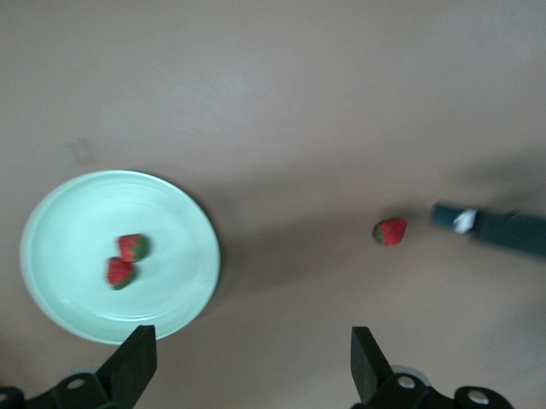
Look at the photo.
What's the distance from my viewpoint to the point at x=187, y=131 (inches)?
It's about 14.2 inches away.
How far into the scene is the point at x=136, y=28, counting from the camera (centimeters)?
Depth: 33.5 centimeters.
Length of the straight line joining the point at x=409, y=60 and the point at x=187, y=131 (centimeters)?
Straight line: 27.1 centimeters.
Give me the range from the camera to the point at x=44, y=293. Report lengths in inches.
Roughly 13.8 inches from the viewpoint.
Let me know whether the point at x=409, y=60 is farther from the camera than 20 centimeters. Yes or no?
Yes.
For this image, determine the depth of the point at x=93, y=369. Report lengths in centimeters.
Maybe 39.5 centimeters.
